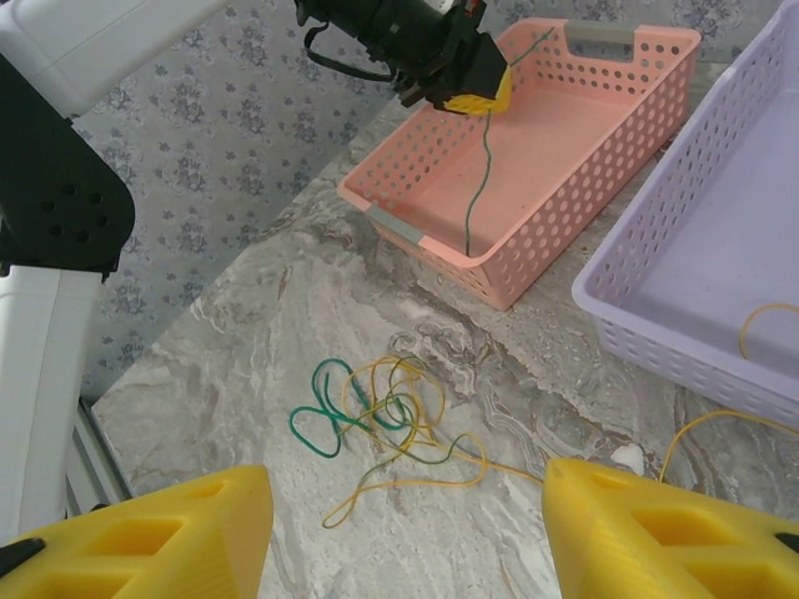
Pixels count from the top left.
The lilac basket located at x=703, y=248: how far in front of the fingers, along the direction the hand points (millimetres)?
About 292 mm

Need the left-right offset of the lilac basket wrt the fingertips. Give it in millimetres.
Right 239 mm

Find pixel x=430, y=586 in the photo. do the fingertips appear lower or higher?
Higher

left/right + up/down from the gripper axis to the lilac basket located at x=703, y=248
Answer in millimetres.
Right 239 mm and down 54 mm

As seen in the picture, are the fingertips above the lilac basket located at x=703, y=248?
No

